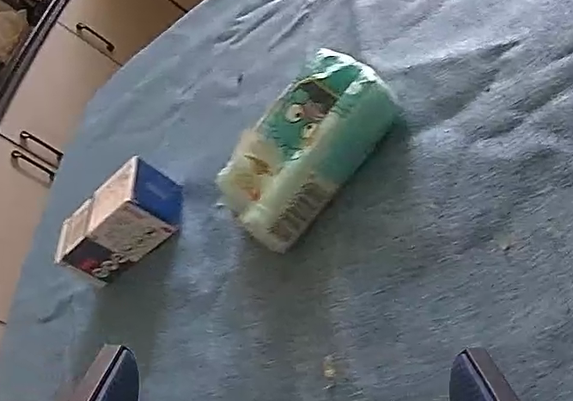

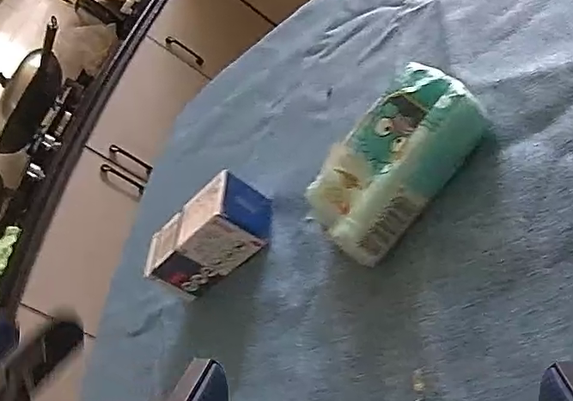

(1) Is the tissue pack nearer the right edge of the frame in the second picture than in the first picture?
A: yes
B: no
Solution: A
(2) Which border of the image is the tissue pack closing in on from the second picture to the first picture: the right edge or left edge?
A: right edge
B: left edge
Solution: B
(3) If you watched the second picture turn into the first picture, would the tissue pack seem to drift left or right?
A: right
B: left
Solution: B
